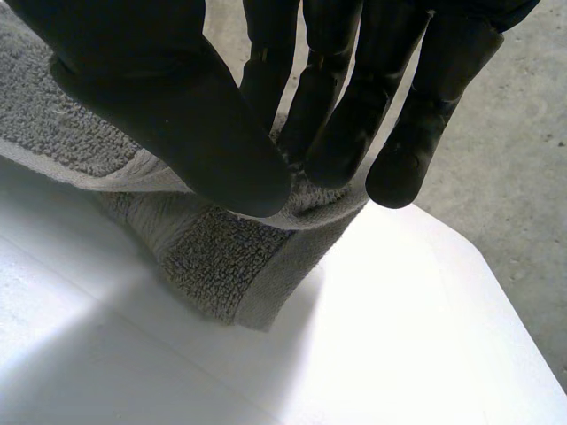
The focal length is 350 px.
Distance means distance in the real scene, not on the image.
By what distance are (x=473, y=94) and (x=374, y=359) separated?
0.514m

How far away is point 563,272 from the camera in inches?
24.35

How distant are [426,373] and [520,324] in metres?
0.261

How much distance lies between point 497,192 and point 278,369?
1.908ft

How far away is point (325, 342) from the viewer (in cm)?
20.7

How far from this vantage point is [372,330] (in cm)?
24.0

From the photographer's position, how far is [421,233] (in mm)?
489

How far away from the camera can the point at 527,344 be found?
0.373m

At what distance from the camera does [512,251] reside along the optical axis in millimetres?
629

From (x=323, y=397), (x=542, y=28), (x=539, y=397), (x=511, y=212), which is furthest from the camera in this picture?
(x=511, y=212)

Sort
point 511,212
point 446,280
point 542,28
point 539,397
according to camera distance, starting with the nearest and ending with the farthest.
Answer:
point 539,397 < point 446,280 < point 542,28 < point 511,212

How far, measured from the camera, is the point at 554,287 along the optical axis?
631 mm

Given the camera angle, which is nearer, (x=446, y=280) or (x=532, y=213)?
(x=446, y=280)

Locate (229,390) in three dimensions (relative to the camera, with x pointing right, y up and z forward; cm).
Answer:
(-2.3, -8.1, 15.5)

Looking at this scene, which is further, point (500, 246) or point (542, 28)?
point (500, 246)

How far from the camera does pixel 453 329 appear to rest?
30.3 cm

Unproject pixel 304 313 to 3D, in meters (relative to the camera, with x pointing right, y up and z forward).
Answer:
(0.015, -0.065, 0.216)

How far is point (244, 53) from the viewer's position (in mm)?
632

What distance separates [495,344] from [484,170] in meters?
0.364

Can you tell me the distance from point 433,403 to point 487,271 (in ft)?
1.247

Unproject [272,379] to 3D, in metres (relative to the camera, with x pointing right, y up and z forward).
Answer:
(-0.004, -0.083, 0.169)

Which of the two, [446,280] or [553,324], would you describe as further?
[553,324]

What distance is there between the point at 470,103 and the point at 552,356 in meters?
0.520
